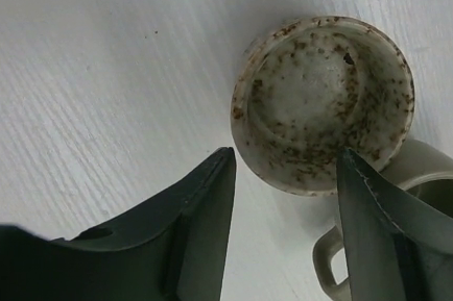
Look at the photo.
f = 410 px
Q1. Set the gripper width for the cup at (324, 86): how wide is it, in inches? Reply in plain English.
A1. To fit around the cup at (324, 86), the fingers should spread 2.8 in.

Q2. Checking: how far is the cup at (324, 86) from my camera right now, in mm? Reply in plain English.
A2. The depth of the cup at (324, 86) is 186 mm.

